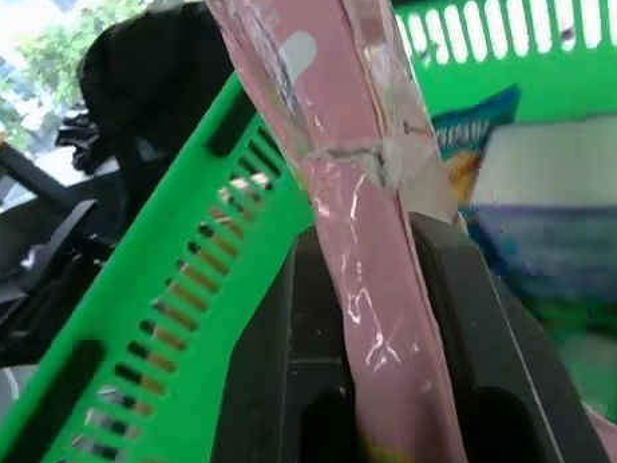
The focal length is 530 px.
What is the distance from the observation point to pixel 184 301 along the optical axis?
1.131ft

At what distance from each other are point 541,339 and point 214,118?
0.335 meters

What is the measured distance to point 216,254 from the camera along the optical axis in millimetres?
361

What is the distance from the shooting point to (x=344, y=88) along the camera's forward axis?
6.8cm

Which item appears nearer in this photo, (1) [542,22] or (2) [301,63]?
(2) [301,63]

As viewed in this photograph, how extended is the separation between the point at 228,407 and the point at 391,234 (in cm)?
2.7

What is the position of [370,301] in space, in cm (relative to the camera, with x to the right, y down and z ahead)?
(0.7, 0.8, 6.2)

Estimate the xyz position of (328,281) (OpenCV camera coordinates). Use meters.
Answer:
(0.003, 0.007, 0.072)

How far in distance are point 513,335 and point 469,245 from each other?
1.7cm

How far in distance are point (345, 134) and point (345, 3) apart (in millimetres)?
18

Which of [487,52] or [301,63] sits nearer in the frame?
[301,63]

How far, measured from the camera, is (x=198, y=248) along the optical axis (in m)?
0.357

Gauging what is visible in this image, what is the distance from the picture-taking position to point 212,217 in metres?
0.362

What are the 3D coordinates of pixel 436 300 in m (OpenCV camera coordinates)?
(0.016, 0.009, 0.067)

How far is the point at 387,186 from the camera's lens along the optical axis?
0.064m

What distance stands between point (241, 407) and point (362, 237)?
24 mm

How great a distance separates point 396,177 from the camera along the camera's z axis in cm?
6.5

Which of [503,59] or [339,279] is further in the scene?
[503,59]

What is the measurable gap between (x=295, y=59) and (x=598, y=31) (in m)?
0.282

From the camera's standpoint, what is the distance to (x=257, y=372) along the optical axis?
0.062 metres

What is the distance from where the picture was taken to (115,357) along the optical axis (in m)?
0.318
